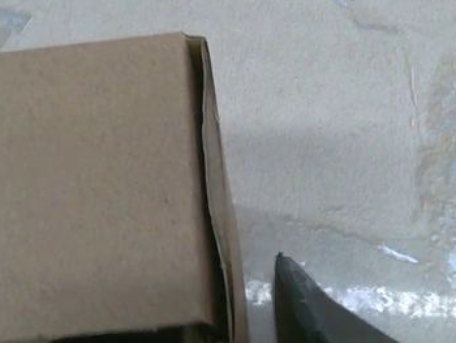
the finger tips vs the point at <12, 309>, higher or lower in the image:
Higher.
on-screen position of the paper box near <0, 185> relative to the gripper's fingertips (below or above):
Above.
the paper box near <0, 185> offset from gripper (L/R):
Left 3.2 cm.
